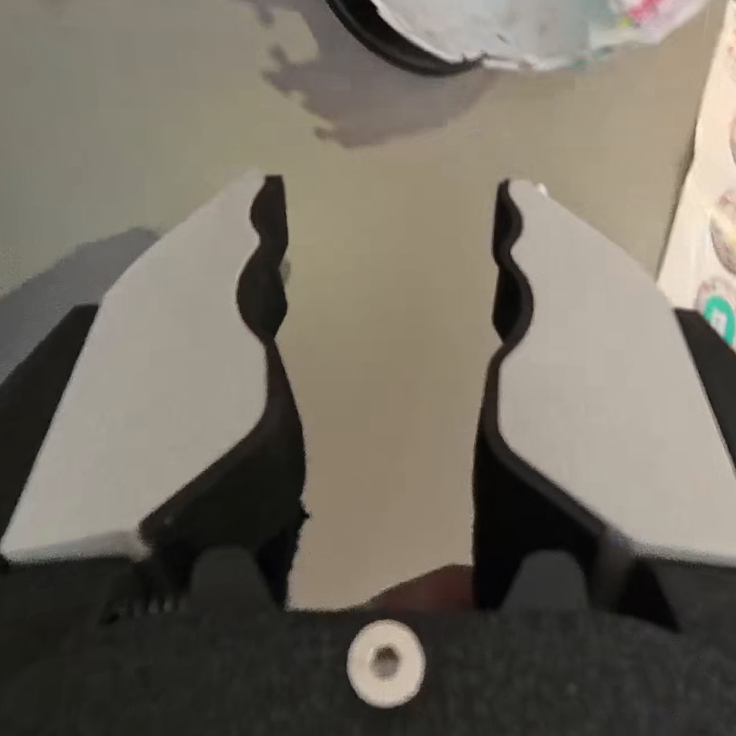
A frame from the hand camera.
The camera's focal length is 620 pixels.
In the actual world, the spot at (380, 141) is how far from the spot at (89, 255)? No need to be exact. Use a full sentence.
Measured in 3D, the distance from the spot at (380, 141) to the spot at (89, 255) is 10 centimetres.
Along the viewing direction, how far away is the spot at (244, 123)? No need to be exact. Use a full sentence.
The distance between the lens and the spot at (244, 123) is 18 centimetres.
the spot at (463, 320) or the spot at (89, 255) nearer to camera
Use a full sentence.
Comparing how far the spot at (463, 320) and the spot at (89, 255) are from the camera, the nearer is the spot at (89, 255).
